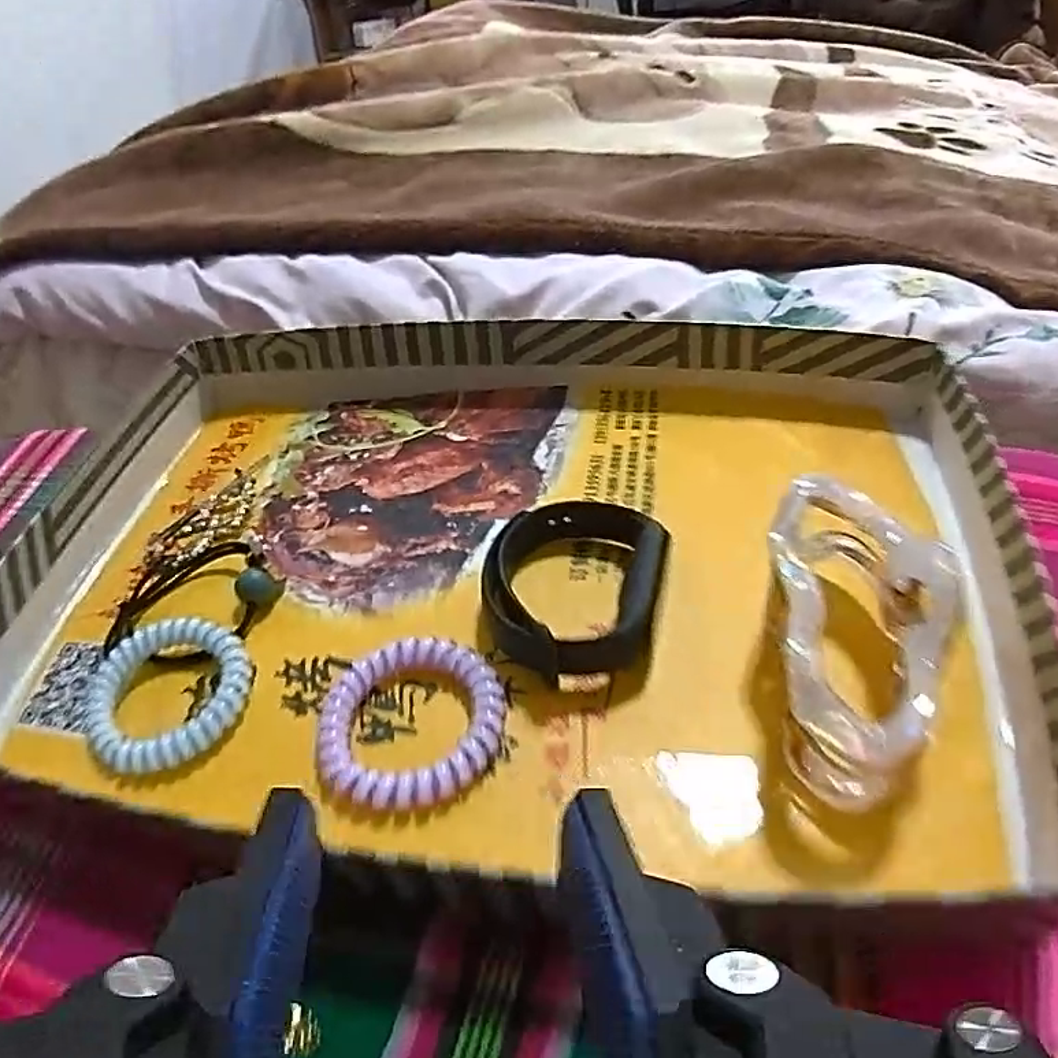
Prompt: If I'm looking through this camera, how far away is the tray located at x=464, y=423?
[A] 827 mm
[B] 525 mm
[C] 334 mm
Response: C

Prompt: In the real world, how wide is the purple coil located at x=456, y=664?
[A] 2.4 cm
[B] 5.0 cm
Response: B

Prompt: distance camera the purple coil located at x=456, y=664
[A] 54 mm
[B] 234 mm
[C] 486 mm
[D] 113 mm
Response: B

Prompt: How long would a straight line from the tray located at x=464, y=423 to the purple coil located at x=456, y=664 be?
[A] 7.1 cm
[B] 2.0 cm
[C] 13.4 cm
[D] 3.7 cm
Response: C

